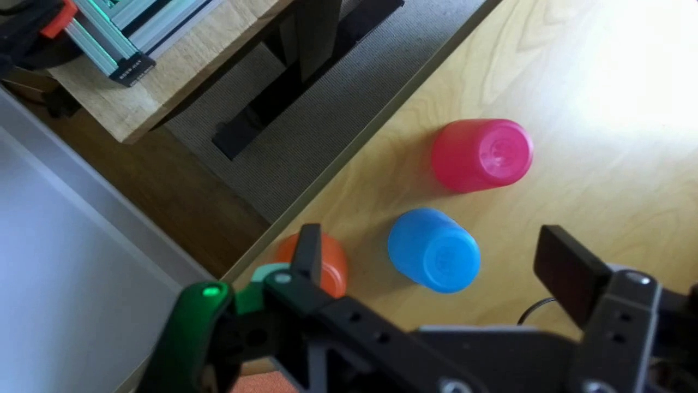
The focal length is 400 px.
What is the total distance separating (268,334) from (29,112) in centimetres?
133.9

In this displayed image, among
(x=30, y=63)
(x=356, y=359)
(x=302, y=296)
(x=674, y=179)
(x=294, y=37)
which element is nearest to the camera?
(x=356, y=359)

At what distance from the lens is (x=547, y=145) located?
16.82 inches

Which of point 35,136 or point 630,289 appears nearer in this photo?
point 630,289

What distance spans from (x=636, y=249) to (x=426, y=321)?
0.821 feet

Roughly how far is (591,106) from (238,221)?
95.6cm

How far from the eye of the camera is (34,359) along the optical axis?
2.066ft

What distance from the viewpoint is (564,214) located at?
0.435 metres

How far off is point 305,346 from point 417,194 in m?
0.330

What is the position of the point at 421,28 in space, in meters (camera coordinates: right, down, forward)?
(0.202, -0.494, 1.164)

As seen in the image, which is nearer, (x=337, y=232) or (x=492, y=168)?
(x=492, y=168)

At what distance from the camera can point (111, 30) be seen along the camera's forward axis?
368 mm

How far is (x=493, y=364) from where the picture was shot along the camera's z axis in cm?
8.5

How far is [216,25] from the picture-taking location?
1.357ft

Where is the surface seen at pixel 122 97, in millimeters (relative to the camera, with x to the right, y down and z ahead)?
(-234, -102, 409)

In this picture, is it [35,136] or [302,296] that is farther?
[35,136]

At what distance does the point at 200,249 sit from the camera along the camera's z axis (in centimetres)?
116.4

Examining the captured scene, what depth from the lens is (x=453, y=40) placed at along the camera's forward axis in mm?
437

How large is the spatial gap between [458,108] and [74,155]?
3.666 feet

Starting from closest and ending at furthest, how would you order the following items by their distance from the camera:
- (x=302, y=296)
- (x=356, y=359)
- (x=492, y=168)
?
(x=356, y=359) < (x=302, y=296) < (x=492, y=168)

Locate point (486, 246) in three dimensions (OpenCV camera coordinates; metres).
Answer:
(0.144, 0.052, 0.428)

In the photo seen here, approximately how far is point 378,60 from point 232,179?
0.546m

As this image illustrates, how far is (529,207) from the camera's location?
0.430 meters
